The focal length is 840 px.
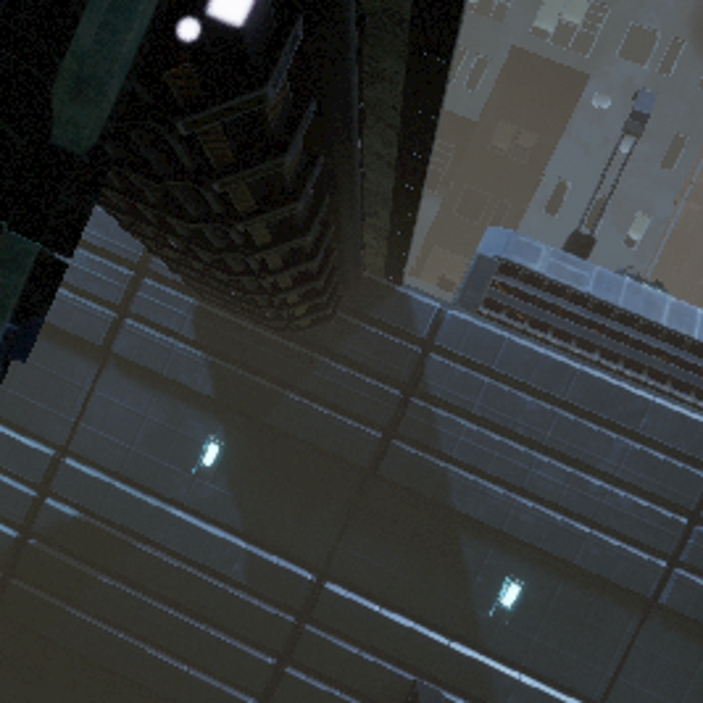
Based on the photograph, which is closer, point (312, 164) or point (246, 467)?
point (312, 164)

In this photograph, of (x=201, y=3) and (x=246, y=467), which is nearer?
(x=201, y=3)

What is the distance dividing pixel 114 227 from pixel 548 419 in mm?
9614

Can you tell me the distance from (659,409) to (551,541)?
3.25 m

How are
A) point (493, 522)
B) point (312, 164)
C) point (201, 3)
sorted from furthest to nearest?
point (493, 522) > point (312, 164) > point (201, 3)

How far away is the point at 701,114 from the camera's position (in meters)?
32.2

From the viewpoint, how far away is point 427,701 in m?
15.1

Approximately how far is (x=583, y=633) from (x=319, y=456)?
20.4ft

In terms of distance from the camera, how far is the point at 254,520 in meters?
17.0

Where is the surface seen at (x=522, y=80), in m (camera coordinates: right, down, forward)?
(6.36, -10.23, 34.85)

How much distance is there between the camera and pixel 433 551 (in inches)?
663

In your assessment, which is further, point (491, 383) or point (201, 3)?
point (491, 383)

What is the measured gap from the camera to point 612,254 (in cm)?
3173

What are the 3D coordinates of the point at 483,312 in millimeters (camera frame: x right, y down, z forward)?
(2558, -702, 17590)

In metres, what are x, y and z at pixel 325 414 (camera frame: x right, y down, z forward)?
(-0.60, 1.34, 16.98)

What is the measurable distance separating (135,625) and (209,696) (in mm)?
2102

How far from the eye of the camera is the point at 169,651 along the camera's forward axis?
16.5m

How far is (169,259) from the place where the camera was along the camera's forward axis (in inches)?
492

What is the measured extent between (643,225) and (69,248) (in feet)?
97.8

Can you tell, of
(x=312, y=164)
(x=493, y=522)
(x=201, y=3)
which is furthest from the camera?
(x=493, y=522)

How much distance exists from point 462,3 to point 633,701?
14.3 meters

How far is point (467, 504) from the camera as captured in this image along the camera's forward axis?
16.7 meters

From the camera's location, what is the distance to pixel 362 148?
1088 cm
